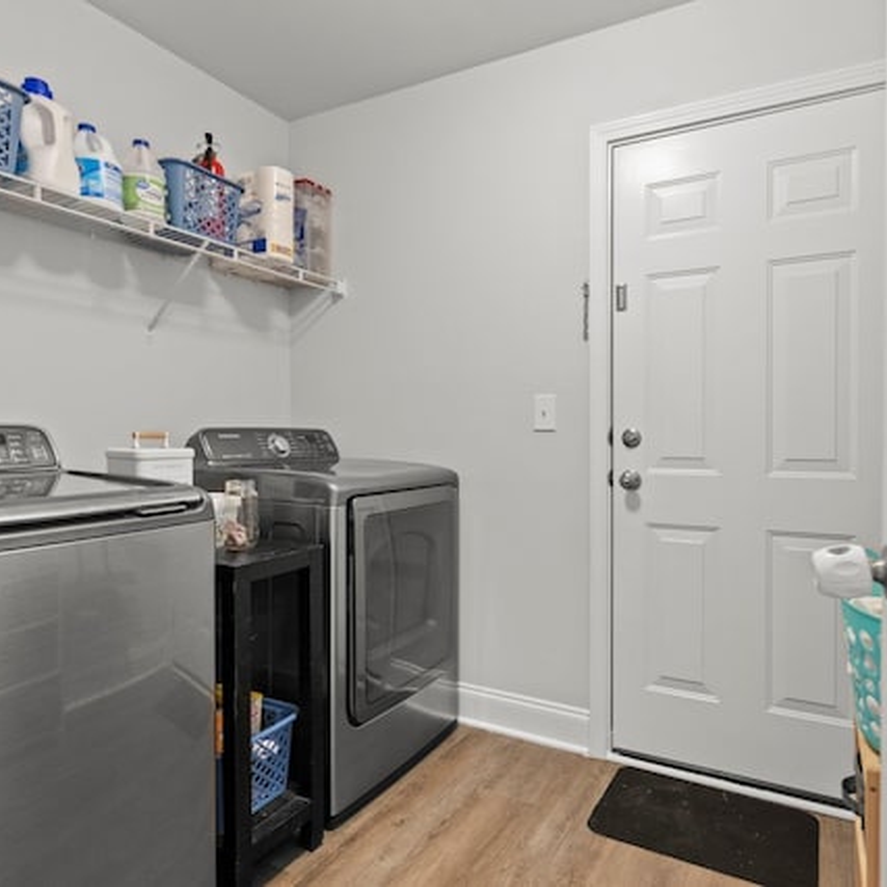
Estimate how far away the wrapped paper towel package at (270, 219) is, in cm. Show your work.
Endpoints: (268, 165), (268, 257)
Actual size ≈ 33.0 cm
Size in pixels = 257 − 165 = 92 px
Focal length ≈ 650 px
Distance = focal length × actual size ÷ size in pixels = 650 × 33.0 ÷ 92 = 233.2 cm
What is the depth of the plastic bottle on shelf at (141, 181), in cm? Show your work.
Endpoints: (144, 138), (144, 220)
Actual size ≈ 24.2 cm
Size in pixels = 220 − 138 = 82 px
Distance = focal length × actual size ÷ size in pixels = 650 × 24.2 ÷ 82 = 191.8 cm
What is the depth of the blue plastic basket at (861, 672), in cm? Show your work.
Endpoints: (876, 592), (876, 752)
Actual size ≈ 26.2 cm
Size in pixels = 752 − 592 = 160 px
Distance = focal length × actual size ÷ size in pixels = 650 × 26.2 ÷ 160 = 106.4 cm
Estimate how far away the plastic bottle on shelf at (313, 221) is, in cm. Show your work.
Endpoints: (313, 180), (313, 273)
Actual size ≈ 37.4 cm
Size in pixels = 273 − 180 = 93 px
Distance = focal length × actual size ÷ size in pixels = 650 × 37.4 ÷ 93 = 261.4 cm
